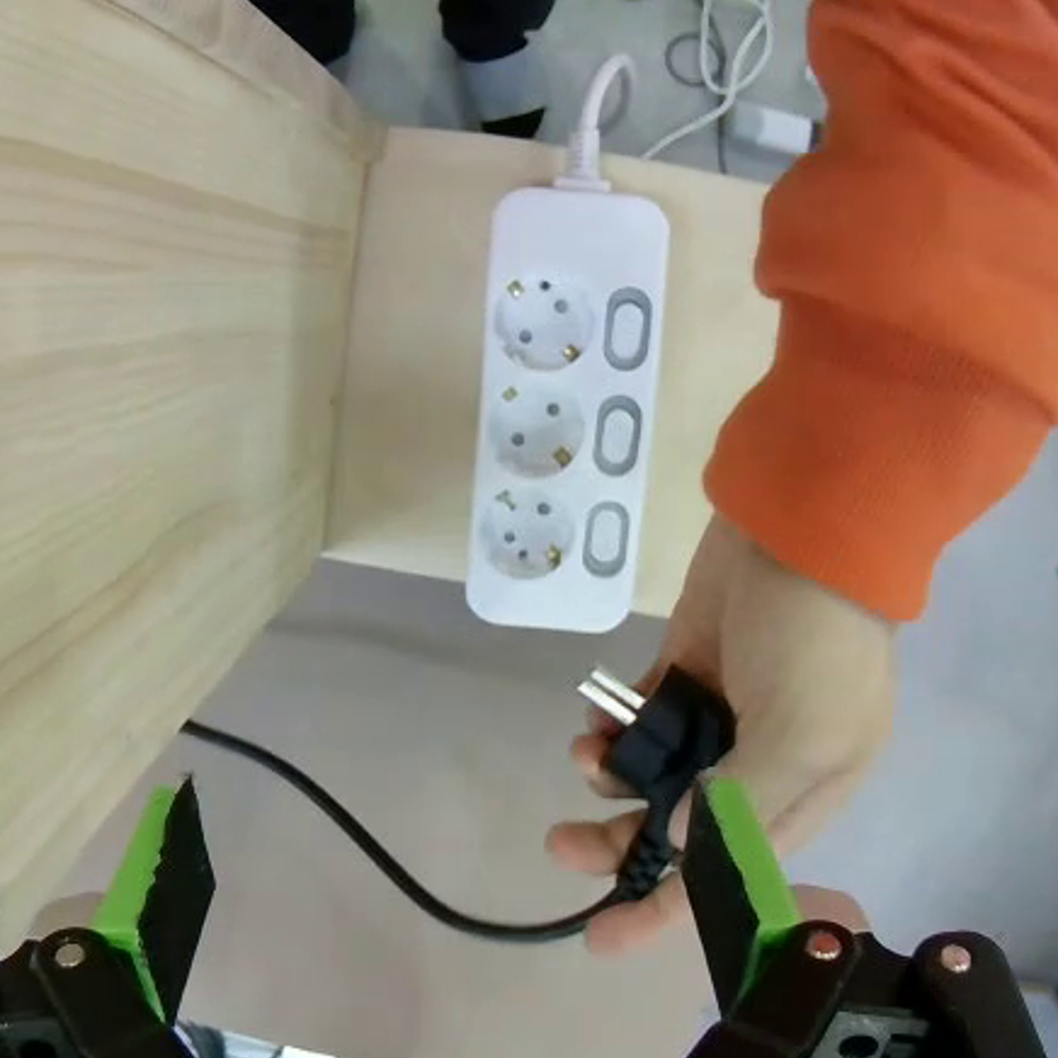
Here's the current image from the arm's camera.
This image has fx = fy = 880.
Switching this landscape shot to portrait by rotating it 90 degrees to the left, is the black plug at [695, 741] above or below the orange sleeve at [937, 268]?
below
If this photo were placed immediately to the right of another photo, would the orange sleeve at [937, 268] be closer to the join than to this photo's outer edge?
no
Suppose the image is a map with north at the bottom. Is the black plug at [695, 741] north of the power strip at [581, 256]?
yes
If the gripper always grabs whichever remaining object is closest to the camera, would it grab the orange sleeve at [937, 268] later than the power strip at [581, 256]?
no
